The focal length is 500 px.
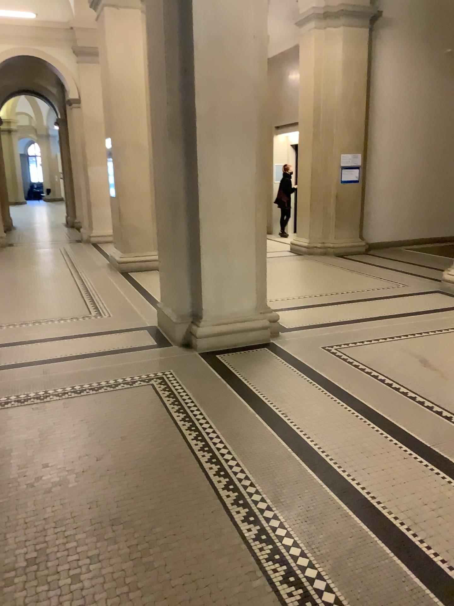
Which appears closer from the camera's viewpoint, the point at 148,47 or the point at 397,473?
the point at 397,473

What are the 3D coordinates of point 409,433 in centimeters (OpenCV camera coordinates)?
(106, 79, 291)

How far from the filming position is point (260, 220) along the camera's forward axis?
15.0 feet

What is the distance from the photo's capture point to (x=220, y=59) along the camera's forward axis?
399cm

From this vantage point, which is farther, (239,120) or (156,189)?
(156,189)

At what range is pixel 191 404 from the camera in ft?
11.0

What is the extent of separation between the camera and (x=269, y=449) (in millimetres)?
2781

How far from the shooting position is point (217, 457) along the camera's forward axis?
8.88 ft

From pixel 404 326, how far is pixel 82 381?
3.03 m

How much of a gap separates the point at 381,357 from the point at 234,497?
219 centimetres

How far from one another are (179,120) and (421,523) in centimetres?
341

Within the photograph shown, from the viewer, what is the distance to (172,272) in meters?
4.66

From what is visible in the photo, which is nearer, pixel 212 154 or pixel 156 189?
pixel 212 154

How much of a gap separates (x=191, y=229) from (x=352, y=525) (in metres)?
2.74

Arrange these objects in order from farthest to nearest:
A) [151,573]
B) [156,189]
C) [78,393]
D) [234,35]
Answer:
[156,189] > [234,35] > [78,393] > [151,573]

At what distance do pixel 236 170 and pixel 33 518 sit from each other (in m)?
3.02

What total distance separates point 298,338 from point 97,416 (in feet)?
6.96

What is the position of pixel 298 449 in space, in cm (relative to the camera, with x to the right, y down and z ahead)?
(40, 85, 277)

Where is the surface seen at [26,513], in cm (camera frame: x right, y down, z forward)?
(-90, 98, 227)

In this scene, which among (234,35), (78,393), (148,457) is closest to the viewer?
(148,457)

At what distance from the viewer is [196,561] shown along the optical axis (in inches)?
78.2

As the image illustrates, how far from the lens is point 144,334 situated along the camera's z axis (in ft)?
15.8

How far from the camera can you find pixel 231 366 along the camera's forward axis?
13.2 feet
